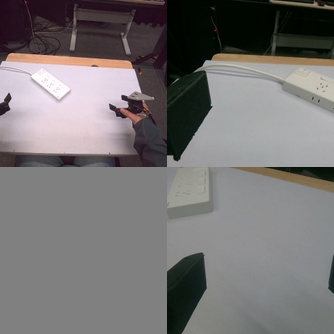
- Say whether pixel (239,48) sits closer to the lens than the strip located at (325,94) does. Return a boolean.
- False
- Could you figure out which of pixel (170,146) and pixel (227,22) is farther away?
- Pixel (227,22)
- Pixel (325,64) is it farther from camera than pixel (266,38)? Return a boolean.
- False
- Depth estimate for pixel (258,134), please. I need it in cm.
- Roughly 23.6 centimetres
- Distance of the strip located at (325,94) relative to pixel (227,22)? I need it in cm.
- Roughly 194.2 centimetres
